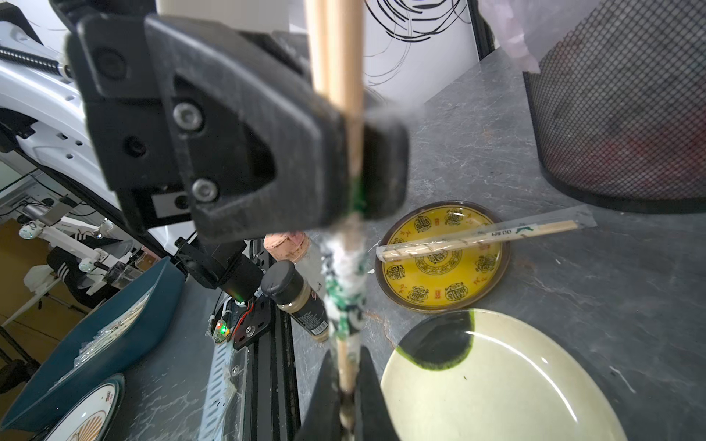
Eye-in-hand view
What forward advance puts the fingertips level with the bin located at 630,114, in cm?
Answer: The bin located at 630,114 is 13cm ahead.
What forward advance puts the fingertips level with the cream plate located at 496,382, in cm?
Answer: The cream plate located at 496,382 is 6cm ahead.
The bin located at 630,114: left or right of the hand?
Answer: It's right for the bin located at 630,114.
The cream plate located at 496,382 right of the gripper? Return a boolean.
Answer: true
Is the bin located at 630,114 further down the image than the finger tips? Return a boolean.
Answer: False.
